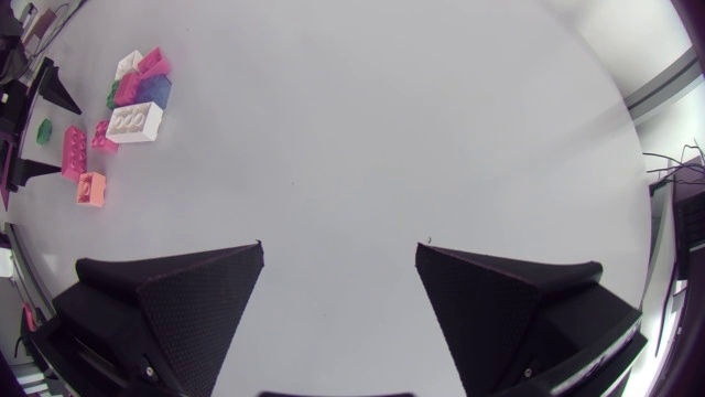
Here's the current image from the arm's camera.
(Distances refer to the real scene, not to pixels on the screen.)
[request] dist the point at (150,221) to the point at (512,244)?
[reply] Roughly 310 mm in a straight line.
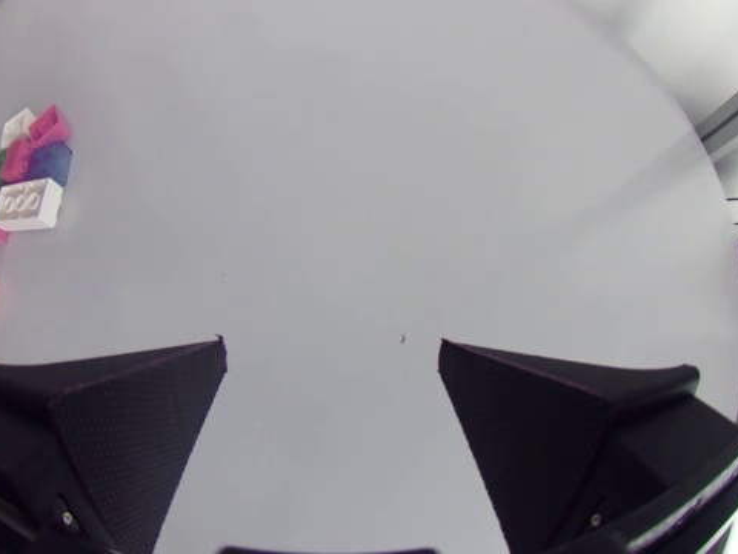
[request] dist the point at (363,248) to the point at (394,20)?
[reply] Roughly 228 mm in a straight line.
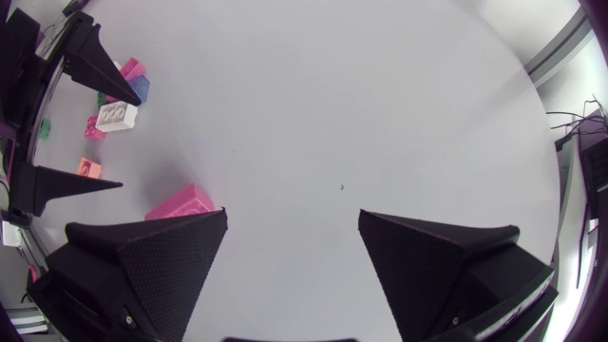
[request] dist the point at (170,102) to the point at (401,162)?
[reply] Roughly 264 mm in a straight line.
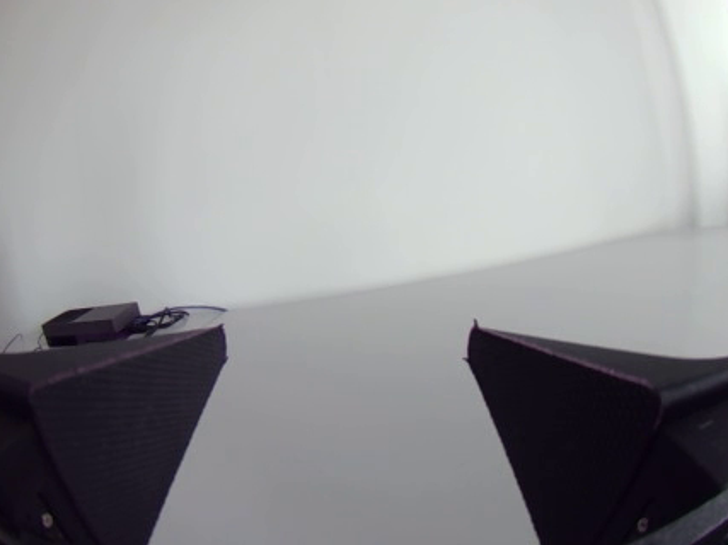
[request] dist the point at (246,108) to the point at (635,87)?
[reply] Roughly 938 mm in a straight line.
